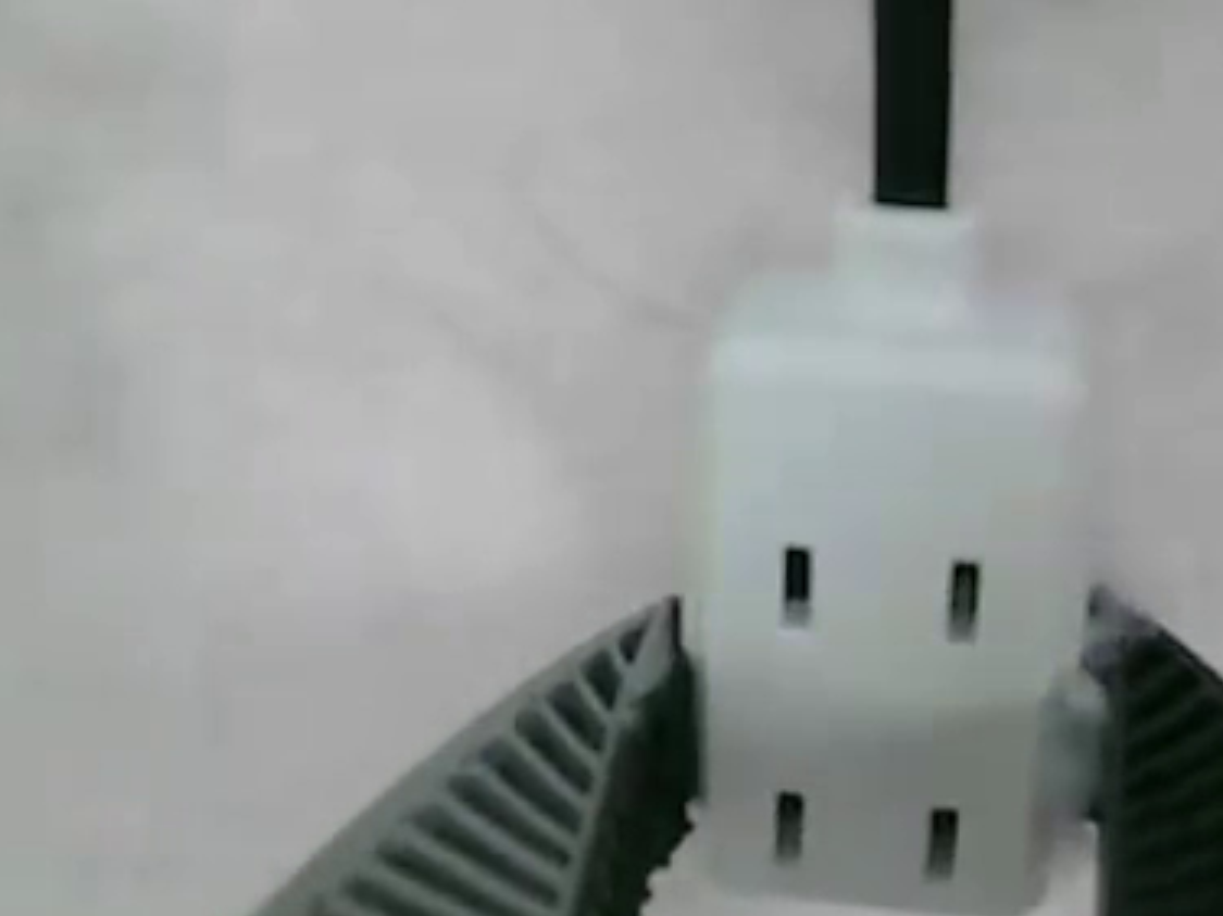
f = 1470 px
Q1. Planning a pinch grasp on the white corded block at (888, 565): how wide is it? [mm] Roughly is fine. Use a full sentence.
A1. Measured across, the white corded block at (888, 565) comes to 27 millimetres.

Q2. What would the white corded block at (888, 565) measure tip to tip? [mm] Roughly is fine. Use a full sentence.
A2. Measured end to end, the white corded block at (888, 565) is approximately 53 millimetres.

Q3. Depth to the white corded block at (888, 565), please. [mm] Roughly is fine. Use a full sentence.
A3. Measured from the camera, the white corded block at (888, 565) is 105 millimetres away.

